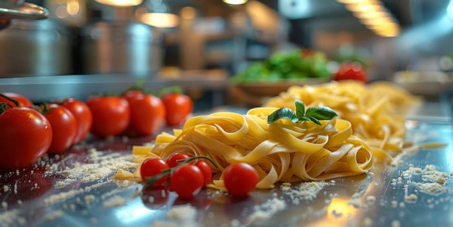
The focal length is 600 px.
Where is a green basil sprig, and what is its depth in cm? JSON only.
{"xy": [303, 113], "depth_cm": 58.0}
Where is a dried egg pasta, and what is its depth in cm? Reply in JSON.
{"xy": [270, 146], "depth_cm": 54.4}
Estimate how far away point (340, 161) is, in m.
0.570
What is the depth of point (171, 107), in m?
0.862
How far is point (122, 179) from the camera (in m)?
0.548
